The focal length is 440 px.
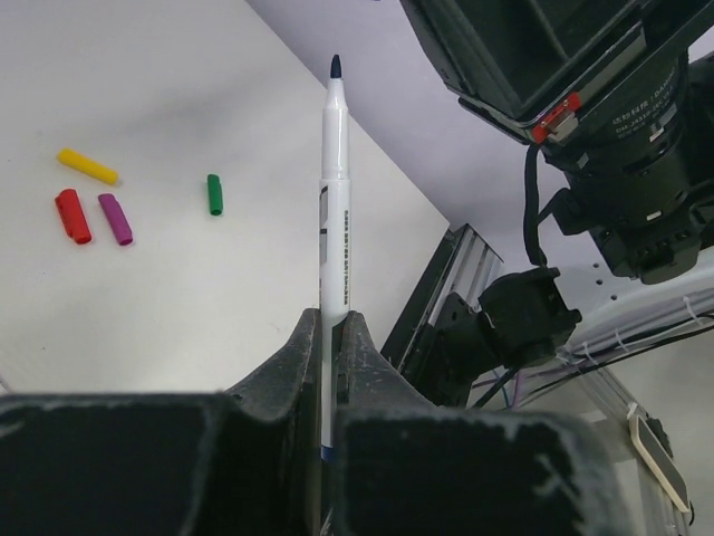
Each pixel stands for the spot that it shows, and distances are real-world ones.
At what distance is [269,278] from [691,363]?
77.4cm

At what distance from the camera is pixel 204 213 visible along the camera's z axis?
15.53 inches

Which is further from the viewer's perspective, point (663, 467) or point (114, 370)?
point (663, 467)

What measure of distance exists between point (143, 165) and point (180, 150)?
1.86 inches

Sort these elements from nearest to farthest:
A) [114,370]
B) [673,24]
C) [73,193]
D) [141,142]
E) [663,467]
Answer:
[673,24], [114,370], [73,193], [141,142], [663,467]

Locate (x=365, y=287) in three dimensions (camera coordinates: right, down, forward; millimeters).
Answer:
(11, 18, 488)

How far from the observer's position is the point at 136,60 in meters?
0.44

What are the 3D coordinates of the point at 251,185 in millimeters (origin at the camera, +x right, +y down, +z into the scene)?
(-108, -88, 453)

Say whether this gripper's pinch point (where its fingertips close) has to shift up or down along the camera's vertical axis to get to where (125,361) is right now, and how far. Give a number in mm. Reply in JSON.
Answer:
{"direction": "down", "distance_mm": 41}

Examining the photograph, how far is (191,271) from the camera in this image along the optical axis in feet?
1.17

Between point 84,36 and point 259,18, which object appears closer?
point 84,36

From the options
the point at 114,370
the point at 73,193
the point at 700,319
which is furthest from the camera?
the point at 700,319

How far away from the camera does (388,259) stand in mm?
545

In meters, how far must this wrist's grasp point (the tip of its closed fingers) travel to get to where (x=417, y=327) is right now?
0.37

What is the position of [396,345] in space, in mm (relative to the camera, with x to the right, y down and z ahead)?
(44, 81, 473)

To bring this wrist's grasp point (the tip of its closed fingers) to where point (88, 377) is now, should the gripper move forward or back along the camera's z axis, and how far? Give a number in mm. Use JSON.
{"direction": "forward", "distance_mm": 119}

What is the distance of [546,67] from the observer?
0.484ft

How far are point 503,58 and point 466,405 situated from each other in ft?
1.49

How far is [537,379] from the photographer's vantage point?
2.359ft

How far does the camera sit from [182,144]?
421 millimetres

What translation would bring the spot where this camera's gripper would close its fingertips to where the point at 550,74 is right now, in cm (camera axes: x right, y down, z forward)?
(6.5, -8.6, -0.2)

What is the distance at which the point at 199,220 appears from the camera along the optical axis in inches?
15.24

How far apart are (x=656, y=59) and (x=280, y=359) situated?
162 mm

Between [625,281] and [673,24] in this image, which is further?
[625,281]

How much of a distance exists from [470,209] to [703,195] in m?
0.49

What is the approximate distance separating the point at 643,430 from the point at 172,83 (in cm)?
85.6

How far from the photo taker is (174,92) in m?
0.45
